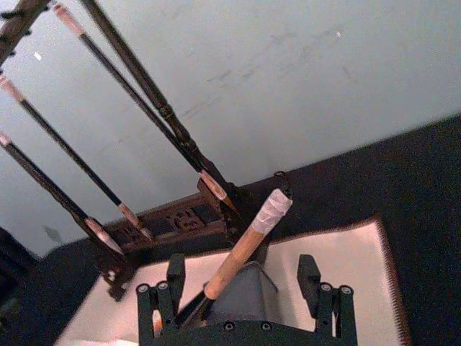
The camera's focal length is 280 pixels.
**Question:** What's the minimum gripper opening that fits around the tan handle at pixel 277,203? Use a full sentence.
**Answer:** Width-wise, the tan handle at pixel 277,203 comes in at 1.3 cm.

